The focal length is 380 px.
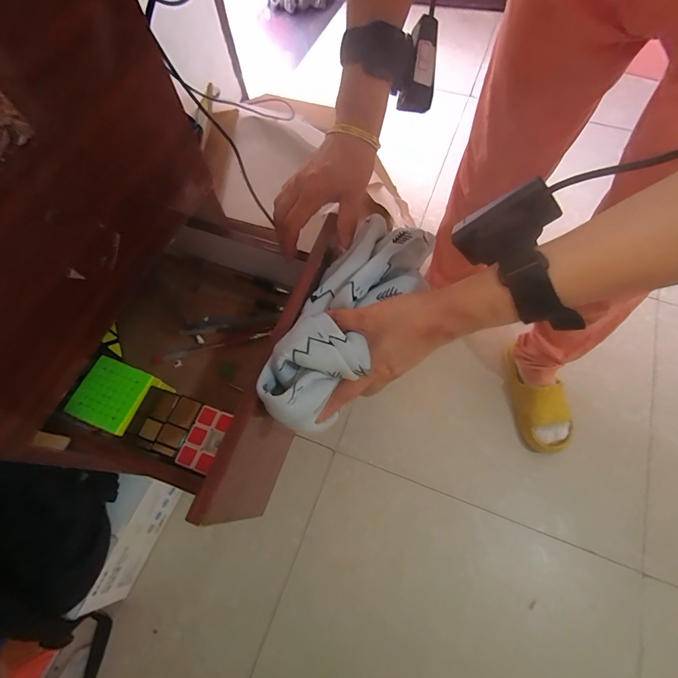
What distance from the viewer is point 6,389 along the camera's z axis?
24.2 cm

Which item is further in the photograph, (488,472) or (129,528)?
(488,472)

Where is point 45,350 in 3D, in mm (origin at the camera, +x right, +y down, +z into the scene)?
(-200, 7, 259)

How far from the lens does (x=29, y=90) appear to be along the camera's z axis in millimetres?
197

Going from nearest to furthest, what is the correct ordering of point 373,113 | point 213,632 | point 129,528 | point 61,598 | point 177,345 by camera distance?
point 373,113
point 177,345
point 61,598
point 129,528
point 213,632

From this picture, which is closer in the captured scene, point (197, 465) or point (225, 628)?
point (197, 465)

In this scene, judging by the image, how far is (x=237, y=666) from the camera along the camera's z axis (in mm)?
666

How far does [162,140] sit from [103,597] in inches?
27.67

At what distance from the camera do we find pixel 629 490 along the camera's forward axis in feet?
2.380

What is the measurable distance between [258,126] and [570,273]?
0.678 meters

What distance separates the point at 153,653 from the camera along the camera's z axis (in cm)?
67.0

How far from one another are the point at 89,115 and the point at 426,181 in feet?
3.279

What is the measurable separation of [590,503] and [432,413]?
0.335 m

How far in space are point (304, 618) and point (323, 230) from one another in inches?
27.84

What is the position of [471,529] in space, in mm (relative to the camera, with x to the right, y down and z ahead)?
(257, 367, 735)

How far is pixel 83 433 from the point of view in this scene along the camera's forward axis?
0.341 metres

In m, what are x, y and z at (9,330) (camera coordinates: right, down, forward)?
(-0.201, -0.006, 0.231)

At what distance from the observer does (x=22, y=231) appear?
0.718 feet

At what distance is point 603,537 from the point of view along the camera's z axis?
71.2cm

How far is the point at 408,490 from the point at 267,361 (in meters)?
0.587

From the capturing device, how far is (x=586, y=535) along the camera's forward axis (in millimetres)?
720

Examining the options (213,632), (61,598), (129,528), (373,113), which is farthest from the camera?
(213,632)

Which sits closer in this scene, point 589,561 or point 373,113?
point 373,113
